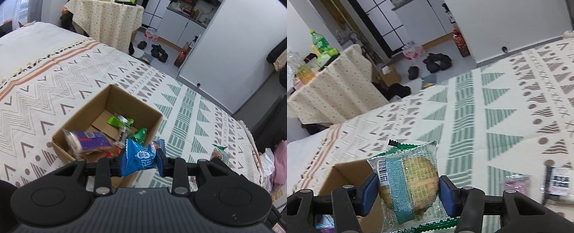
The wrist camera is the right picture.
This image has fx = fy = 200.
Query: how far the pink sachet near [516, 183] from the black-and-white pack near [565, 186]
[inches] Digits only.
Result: 2.9
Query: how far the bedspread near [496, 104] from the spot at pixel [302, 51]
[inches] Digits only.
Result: 74.1
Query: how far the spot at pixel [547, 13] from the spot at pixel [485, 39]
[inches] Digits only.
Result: 22.6
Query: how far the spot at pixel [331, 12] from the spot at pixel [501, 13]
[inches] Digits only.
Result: 111.5
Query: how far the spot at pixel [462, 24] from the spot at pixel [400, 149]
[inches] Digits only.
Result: 57.2
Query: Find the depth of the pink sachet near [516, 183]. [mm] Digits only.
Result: 250
